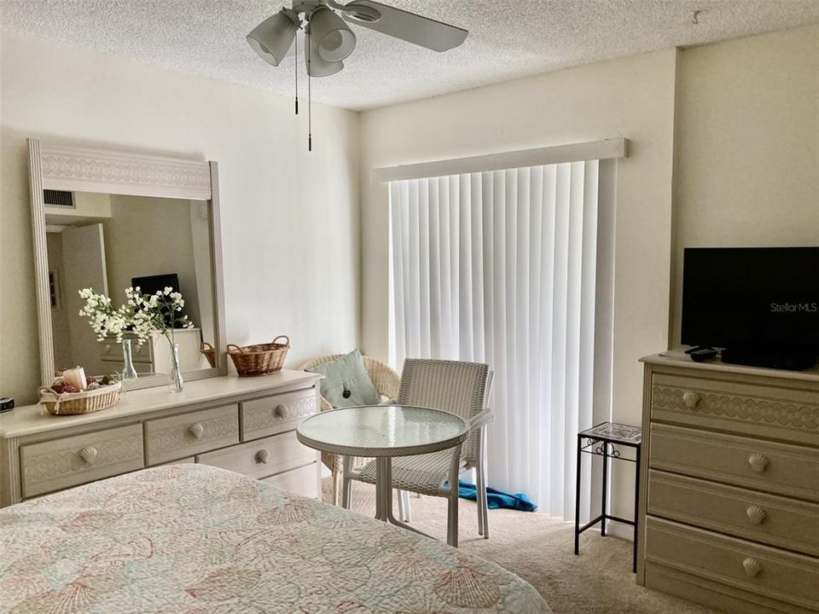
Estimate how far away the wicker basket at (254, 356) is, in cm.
348.6
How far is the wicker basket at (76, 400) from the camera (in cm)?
264.5
